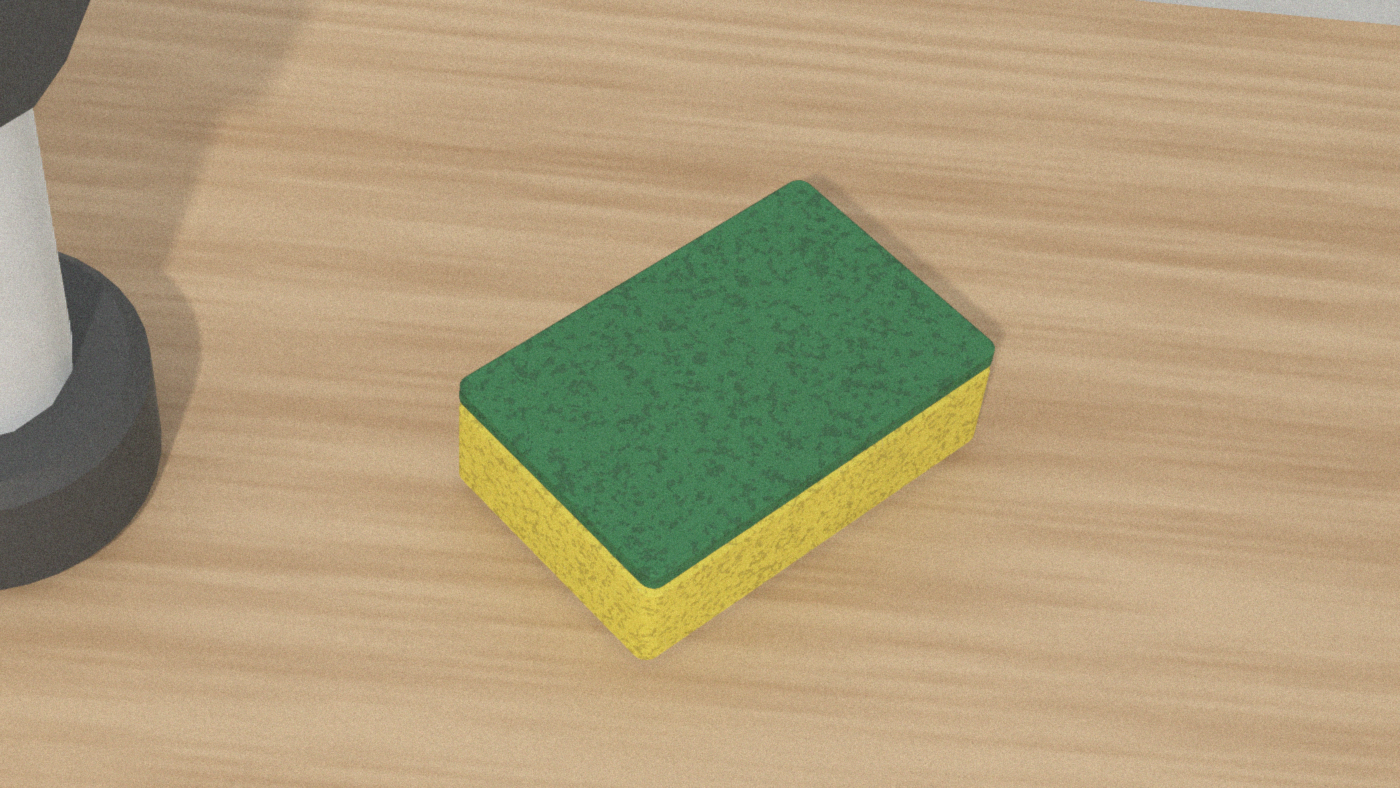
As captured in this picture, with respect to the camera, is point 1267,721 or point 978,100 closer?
point 1267,721

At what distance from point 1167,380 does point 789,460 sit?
11.3 centimetres

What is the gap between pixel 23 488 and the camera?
0.536 m

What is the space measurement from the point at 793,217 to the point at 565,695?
122mm

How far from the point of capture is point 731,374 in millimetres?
568

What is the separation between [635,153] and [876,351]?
10.8cm

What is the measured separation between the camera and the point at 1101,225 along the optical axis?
0.650 metres

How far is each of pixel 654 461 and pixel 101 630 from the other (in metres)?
0.121

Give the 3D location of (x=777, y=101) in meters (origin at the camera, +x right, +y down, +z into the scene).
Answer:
(0.020, -0.074, 0.669)

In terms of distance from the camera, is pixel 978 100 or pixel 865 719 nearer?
pixel 865 719

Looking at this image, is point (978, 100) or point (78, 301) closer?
point (78, 301)

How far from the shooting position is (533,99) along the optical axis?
663 millimetres

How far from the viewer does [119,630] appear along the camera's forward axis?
0.556 m

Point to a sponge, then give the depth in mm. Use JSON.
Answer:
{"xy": [720, 414], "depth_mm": 561}

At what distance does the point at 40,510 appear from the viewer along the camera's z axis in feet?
1.773

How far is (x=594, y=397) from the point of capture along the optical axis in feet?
1.842

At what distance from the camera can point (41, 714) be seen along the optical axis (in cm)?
54.2

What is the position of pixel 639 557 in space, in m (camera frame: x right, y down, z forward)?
(-0.012, 0.033, 0.536)
